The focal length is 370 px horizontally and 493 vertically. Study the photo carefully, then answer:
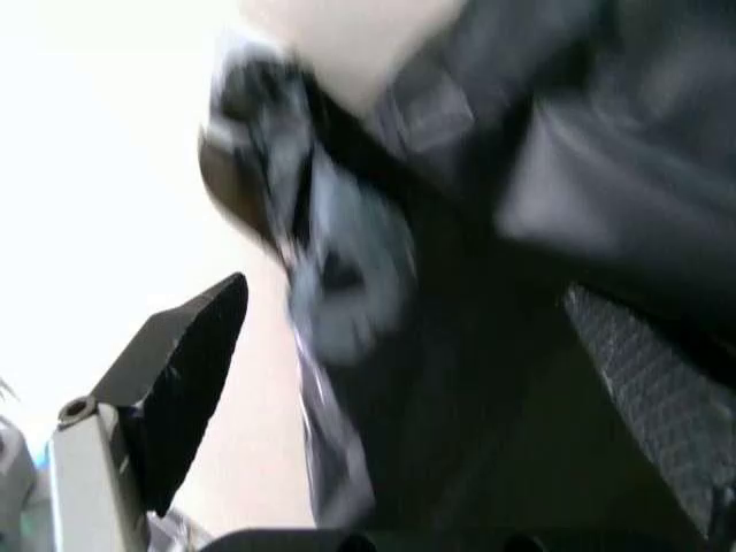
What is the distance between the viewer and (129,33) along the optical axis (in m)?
0.27

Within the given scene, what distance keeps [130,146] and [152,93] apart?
0.194 feet

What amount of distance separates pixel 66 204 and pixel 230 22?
0.30 m

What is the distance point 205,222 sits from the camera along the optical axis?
0.33 m

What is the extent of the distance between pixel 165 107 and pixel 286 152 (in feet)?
0.55

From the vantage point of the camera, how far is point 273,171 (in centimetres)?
17.3

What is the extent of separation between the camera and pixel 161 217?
1.144 ft

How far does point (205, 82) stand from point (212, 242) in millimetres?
113

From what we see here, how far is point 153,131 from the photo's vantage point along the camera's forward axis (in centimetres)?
29.9

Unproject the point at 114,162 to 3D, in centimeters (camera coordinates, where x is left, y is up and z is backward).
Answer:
(22.5, 7.7, -33.9)

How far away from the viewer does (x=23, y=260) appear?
496 mm

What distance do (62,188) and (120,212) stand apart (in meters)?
0.08

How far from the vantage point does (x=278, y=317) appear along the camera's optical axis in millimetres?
337

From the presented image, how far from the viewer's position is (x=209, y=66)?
249 millimetres

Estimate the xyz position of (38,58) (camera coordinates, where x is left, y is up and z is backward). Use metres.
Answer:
(0.271, 0.137, -0.313)

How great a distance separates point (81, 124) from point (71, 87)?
0.99 inches

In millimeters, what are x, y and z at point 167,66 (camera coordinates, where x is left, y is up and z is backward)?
(138, 112, -264)

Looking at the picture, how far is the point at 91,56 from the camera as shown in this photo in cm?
28.9
